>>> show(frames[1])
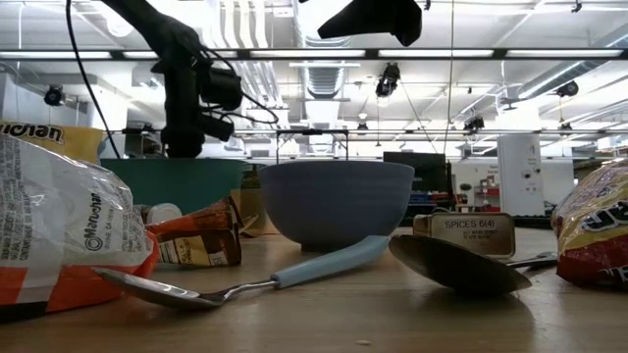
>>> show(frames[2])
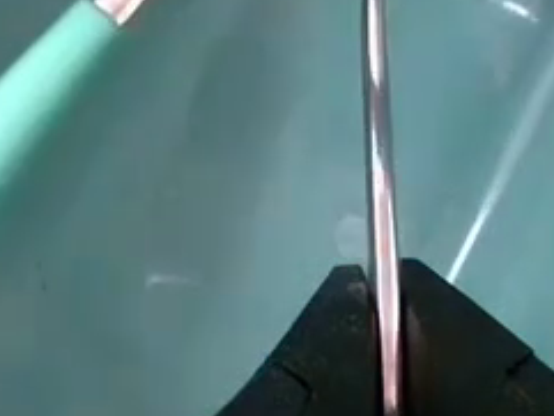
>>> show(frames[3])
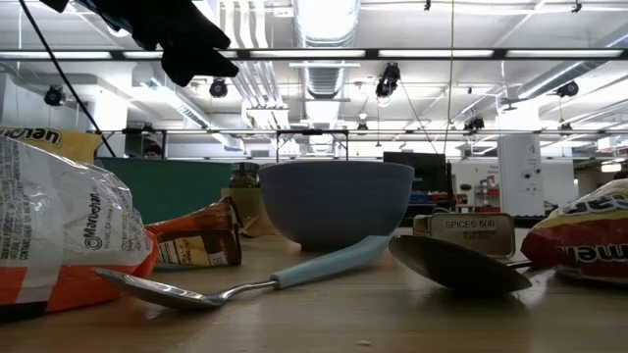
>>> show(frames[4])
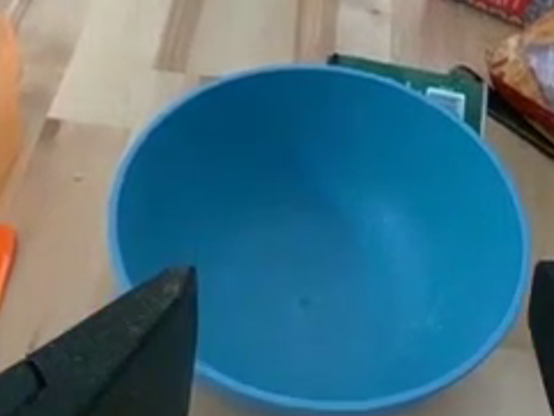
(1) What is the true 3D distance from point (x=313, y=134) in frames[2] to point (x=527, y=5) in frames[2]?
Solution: 5.5 centimeters
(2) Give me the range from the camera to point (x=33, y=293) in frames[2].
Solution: 19.8 centimeters
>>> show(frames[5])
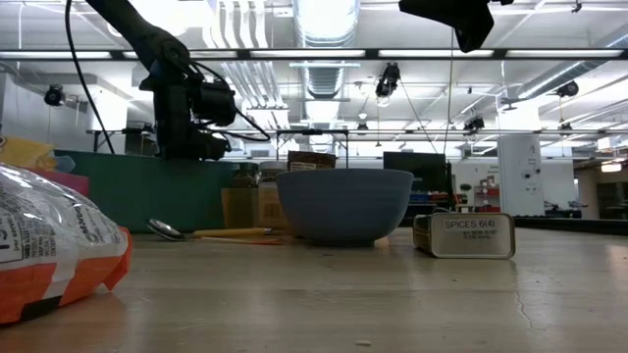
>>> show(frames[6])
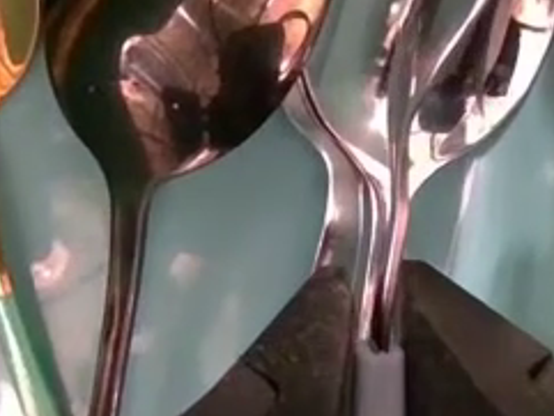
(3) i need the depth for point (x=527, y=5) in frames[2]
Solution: 15.7 centimeters
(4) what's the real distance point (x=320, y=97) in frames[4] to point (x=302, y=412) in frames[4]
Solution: 14.1 centimeters
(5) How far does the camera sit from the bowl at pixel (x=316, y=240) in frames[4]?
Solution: 33.1 centimeters
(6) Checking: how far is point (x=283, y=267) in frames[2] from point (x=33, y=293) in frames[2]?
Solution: 6.8 centimeters
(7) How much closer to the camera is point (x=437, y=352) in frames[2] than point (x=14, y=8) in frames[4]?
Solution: 35.0 centimeters
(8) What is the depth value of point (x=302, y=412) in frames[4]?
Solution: 22.2 centimeters
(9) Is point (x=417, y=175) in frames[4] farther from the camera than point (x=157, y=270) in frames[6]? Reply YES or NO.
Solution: YES
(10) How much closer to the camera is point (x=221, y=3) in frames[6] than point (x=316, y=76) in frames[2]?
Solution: 6.1 centimeters
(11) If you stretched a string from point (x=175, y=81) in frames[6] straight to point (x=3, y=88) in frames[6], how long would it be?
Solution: 3.1 centimeters
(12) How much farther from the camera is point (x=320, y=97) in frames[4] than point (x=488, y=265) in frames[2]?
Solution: 13.7 centimeters
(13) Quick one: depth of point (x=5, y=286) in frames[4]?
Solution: 31.9 centimeters
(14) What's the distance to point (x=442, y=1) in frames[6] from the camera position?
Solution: 10.9 centimeters
